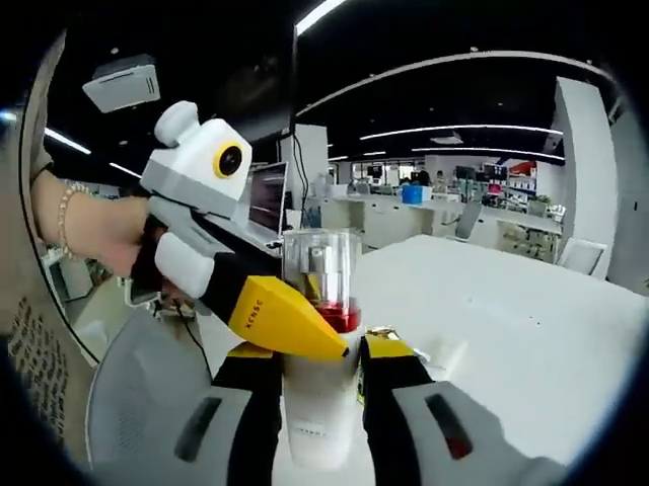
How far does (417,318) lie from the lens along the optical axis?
1.427ft

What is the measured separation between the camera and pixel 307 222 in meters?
4.358

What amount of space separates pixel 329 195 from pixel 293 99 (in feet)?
11.357

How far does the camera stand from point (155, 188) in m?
0.103

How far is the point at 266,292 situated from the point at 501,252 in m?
1.105

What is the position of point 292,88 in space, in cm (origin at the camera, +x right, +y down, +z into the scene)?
(-7.3, -37.6, 41.9)

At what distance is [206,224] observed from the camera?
0.140m

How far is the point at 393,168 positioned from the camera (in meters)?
5.351

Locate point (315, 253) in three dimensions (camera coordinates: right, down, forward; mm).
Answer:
(-3, 5, 91)

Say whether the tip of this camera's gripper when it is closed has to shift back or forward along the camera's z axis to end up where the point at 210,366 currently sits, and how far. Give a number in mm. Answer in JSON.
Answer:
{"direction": "forward", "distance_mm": 186}

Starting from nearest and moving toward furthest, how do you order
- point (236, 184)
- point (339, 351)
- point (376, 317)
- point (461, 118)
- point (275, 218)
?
point (339, 351)
point (236, 184)
point (376, 317)
point (275, 218)
point (461, 118)

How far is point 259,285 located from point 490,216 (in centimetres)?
252.7

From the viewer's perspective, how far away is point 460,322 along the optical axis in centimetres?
38.7

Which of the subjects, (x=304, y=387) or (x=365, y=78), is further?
(x=365, y=78)

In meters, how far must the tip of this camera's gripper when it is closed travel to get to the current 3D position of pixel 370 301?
0.433

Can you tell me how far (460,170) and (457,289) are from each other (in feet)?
18.014

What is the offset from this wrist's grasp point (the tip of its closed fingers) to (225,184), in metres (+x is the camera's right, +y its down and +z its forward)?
(-0.083, -0.098, 0.016)

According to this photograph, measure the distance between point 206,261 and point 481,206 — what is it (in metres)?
2.167

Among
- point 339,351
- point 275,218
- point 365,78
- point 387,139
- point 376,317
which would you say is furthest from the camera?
point 387,139

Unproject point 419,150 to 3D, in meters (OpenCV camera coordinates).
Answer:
(2.748, -2.620, 5.217)

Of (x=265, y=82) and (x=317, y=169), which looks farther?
(x=317, y=169)

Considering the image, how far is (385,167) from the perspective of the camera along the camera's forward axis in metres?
5.414

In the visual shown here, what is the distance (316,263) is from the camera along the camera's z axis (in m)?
0.090

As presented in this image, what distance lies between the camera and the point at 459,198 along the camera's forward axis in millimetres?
4629

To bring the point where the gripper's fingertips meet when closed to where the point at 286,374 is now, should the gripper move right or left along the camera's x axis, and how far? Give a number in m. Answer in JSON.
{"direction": "left", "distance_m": 0.029}

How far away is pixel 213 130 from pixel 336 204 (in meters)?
3.752

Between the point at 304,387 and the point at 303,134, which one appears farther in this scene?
the point at 303,134
